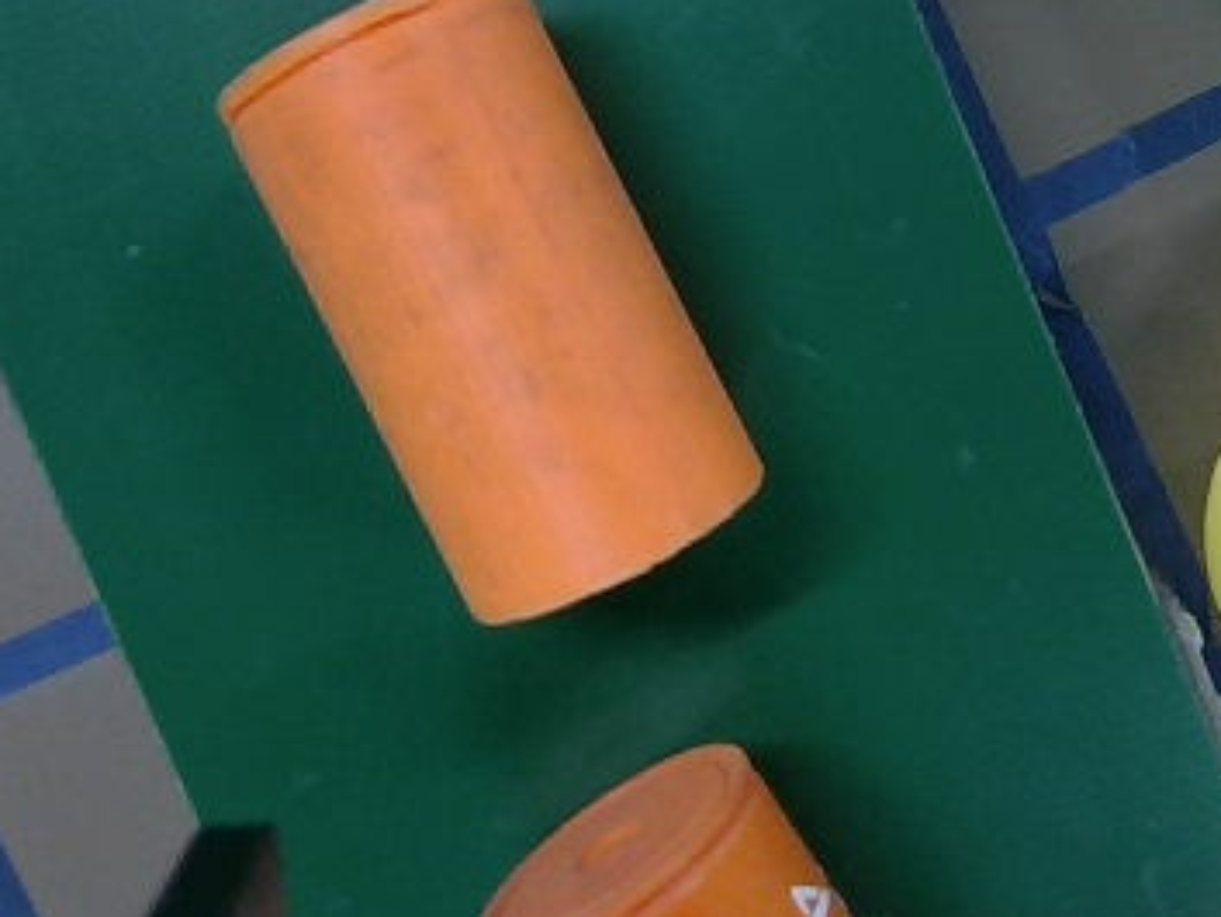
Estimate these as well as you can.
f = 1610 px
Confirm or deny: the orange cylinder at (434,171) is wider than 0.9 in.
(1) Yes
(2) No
1
